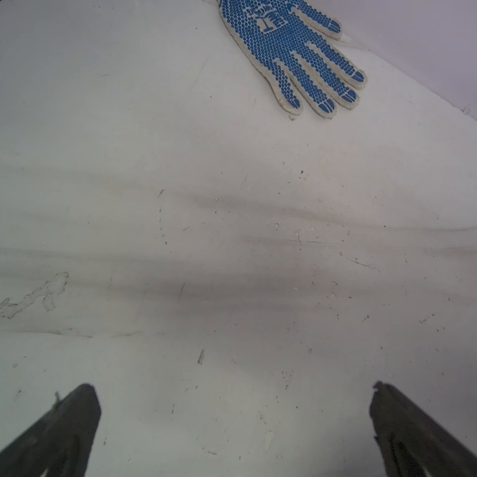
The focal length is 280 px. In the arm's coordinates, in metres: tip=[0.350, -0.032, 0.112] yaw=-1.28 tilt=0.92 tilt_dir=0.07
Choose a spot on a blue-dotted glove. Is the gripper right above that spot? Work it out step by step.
Blue-dotted glove: at (285, 48)
Going straight down, the gripper lands at: (200, 388)
Offset right in the picture ≈ 0.074 m
Offset up in the picture ≈ 0.316 m
Picture right, in the arm's axes = (cos(yaw), sin(yaw)) = (cos(-1.28), sin(-1.28)) = (0.287, -0.958)
Picture up, in the arm's axes = (-sin(yaw), cos(yaw)) = (0.958, 0.287)
Move = offset right · picture right + offset up · picture up = 0.074 · (0.287, -0.958) + 0.316 · (0.958, 0.287) = (0.324, 0.020) m
Target = tip + move = (0.350, -0.032) + (0.324, 0.020) = (0.674, -0.012) m
Distance to move = √(0.324² + 0.020²) = 0.325 m
Lined up (within 0.02 m)? 0.325 ≥ 0.02, so no
